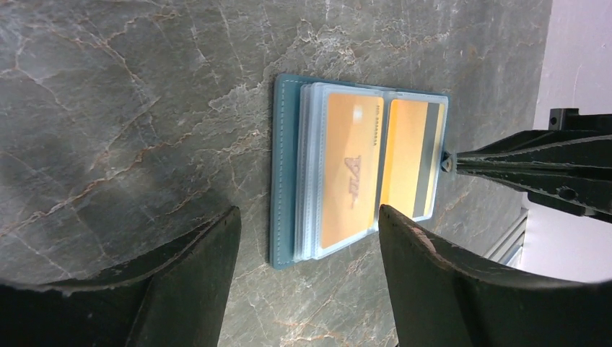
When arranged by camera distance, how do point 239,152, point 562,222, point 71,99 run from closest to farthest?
point 71,99, point 239,152, point 562,222

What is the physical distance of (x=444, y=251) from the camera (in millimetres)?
90

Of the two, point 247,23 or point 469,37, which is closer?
point 247,23

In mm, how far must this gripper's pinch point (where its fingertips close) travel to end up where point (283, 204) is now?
20

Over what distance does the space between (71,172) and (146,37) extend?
0.179ft

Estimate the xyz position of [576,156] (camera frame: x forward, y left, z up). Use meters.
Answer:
(0.196, -0.169, 0.011)

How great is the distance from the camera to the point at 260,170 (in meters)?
0.158

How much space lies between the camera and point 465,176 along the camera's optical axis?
33.8 cm

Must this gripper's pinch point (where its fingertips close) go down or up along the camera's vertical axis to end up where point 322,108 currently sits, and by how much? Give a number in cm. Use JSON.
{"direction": "up", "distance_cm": 5.2}

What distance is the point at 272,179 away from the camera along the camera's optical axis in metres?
0.163

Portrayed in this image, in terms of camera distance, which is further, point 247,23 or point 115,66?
point 247,23

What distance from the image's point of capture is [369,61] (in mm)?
197

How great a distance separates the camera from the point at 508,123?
400 mm

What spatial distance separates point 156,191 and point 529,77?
493 mm

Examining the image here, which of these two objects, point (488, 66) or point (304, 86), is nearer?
point (304, 86)

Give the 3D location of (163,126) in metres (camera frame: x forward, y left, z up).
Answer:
(0.123, 0.058, 0.019)

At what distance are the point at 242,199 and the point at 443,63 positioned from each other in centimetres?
20.9

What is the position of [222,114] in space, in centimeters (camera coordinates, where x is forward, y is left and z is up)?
(13.8, 3.9, 2.7)

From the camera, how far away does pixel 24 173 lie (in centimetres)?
9.8

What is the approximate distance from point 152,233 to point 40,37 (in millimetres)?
76

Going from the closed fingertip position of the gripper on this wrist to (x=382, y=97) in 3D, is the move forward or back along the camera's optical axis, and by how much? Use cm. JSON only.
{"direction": "forward", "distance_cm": 4.1}

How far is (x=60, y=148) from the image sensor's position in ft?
0.337

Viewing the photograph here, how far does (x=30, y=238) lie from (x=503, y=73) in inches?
16.82

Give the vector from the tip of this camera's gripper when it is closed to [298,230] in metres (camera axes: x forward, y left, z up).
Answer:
(0.022, 0.005, -0.012)

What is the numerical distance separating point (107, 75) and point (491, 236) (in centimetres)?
48.6

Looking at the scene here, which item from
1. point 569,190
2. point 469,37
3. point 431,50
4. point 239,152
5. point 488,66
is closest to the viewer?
point 239,152

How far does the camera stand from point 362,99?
0.585ft
